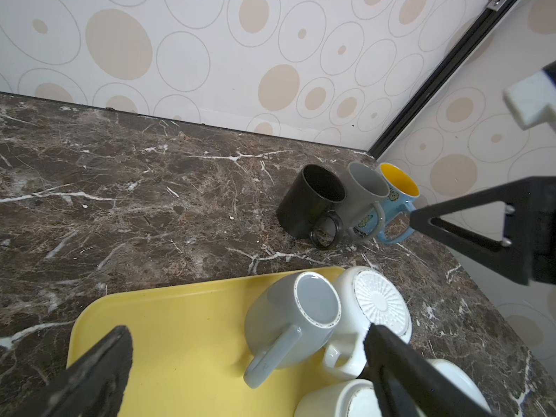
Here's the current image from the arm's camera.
Distance from the jaw tips to the grey mug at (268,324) along the approach axis? In centimetres, please. Return JSON.
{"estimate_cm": 10.5}
Exercise: find the lateral displacement from the fingertips to the grey mug. In centimetres, please. Return JSON. Count right as positive.
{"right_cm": 2.2}
